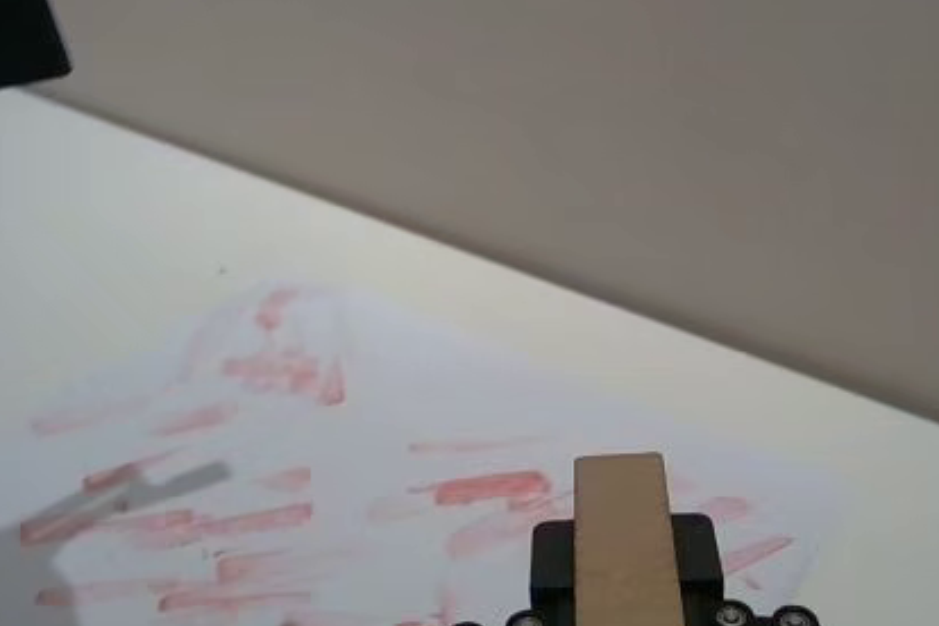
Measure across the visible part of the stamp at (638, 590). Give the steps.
Actual size ~ 1.8 cm
Opposite edges: (575, 594), (681, 588)
Size in the image = sqrt((681 - 575)**2 + (594 - 588)**2) = 106 px
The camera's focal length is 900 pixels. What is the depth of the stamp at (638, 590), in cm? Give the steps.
Distance from the camera = focal length * actual size / size in the image = 900 * 1.8 / 106 = 15.3 cm
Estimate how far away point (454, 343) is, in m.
0.406
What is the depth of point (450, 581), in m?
0.302
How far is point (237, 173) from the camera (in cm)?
51.7
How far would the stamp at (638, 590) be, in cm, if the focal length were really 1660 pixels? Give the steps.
Distance from the camera = focal length * actual size / size in the image = 1660 * 1.8 / 106 = 28.2 cm
